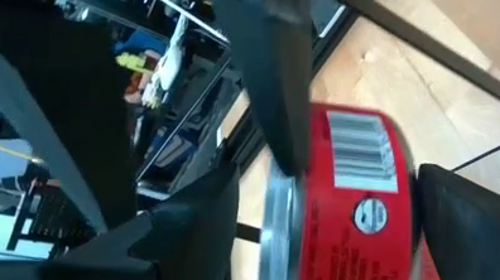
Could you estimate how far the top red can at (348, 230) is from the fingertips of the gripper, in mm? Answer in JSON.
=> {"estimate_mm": 20}
